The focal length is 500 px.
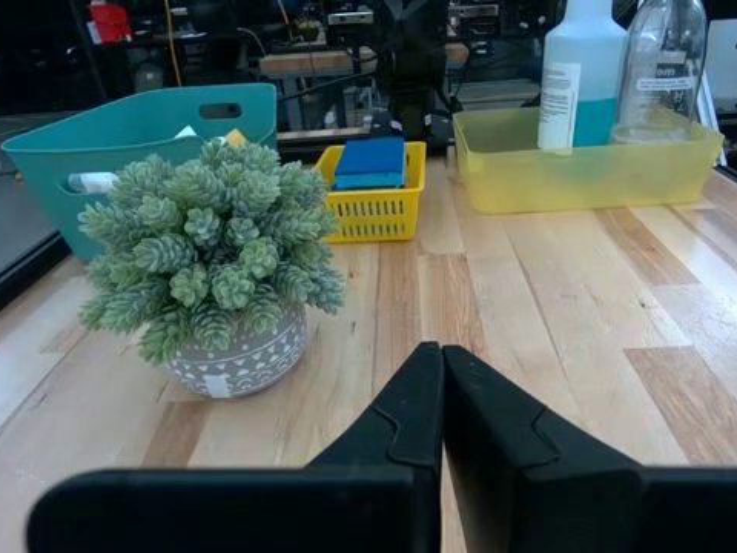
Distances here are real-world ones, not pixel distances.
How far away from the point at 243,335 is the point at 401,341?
0.385 feet

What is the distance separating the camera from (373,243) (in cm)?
48.5

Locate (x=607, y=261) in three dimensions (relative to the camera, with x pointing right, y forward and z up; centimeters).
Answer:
(20.3, 41.0, 1.2)

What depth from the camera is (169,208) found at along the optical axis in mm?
257

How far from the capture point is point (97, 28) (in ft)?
13.065

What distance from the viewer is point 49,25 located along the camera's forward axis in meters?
4.507

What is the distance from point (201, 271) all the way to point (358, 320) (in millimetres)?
149

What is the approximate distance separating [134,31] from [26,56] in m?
1.210

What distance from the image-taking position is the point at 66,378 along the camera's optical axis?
0.351 m

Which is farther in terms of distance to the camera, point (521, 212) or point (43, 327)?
point (521, 212)

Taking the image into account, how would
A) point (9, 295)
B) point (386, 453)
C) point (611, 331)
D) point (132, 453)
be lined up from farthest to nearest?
point (9, 295), point (611, 331), point (132, 453), point (386, 453)

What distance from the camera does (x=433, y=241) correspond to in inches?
18.62

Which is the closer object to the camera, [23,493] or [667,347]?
[23,493]

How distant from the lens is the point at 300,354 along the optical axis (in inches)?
12.81

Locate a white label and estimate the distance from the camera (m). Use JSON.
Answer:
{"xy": [559, 94], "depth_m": 0.537}

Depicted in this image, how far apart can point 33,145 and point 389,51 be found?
40.5cm

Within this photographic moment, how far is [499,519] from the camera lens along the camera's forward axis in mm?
64

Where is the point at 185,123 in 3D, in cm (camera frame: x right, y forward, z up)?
(-23.7, 66.1, 19.8)
